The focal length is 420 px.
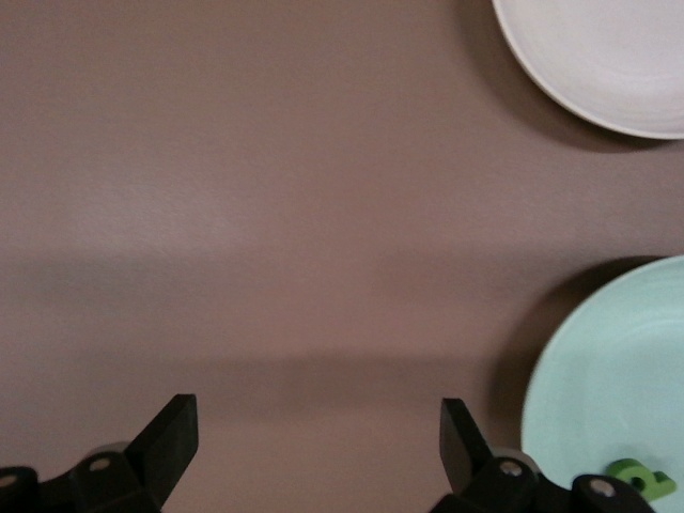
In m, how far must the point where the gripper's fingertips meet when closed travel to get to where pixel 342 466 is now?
0.112

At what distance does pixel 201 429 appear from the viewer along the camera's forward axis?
0.846 feet

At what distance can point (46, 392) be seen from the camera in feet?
0.857

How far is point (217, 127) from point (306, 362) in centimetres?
15.3

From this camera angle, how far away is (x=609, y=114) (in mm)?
225

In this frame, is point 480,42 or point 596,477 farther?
point 480,42

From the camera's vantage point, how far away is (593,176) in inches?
9.51

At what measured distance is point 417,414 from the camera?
25.1cm

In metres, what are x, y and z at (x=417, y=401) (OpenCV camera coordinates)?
(0.044, 0.085, 0.251)

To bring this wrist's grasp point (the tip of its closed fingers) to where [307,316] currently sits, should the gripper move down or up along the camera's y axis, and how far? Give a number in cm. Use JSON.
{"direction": "up", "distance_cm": 2.8}

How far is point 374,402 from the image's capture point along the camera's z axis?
252 millimetres

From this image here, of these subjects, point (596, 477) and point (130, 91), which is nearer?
point (596, 477)

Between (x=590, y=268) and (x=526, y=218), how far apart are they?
0.158ft

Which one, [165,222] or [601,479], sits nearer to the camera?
[601,479]

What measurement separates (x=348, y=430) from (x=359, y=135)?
179mm

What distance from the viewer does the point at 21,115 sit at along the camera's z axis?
255mm

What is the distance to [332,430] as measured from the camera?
254 millimetres

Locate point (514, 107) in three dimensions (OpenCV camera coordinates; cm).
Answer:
(10.0, -9.0, 24.2)

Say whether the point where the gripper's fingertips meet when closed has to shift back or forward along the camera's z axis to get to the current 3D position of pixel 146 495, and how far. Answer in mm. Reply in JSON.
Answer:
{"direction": "back", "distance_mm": 78}

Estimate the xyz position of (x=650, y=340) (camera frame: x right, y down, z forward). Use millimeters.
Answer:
(177, 46, 238)

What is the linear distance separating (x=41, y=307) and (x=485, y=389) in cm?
28.1

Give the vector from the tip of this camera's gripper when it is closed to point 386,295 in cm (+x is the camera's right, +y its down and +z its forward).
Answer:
(3.5, -4.2, 8.5)

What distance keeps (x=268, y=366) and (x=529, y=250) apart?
17.2 centimetres

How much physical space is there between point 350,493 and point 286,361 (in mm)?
91

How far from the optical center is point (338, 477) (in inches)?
10.05
